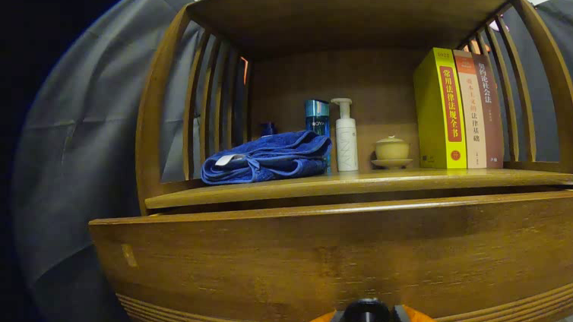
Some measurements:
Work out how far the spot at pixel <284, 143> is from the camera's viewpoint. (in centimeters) Approximately 39.4 cm.
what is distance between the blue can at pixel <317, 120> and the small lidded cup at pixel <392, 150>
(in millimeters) Approximately 175 mm.
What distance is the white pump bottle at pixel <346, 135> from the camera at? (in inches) Approximately 20.9 in.
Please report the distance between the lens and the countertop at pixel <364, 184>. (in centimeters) Approximately 21.5 cm.
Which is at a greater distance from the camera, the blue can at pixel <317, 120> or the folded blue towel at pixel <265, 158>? The blue can.
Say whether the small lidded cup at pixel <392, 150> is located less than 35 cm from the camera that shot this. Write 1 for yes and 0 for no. 0
